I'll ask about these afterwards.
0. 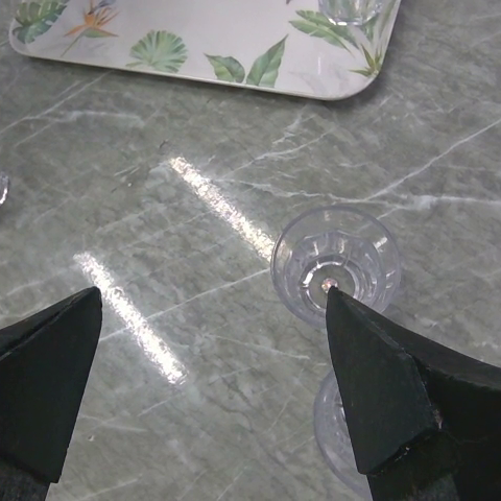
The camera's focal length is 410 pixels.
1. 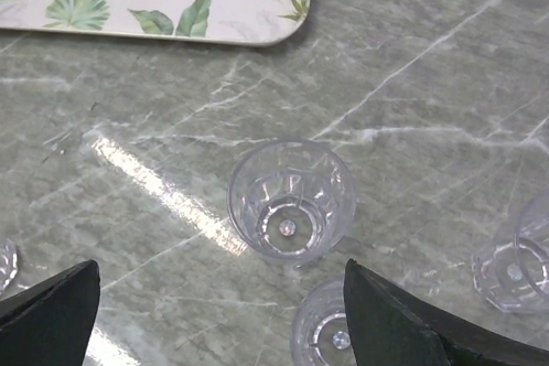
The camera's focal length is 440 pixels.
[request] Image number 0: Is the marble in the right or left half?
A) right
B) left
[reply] B)
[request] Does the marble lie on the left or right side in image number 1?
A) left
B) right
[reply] B)
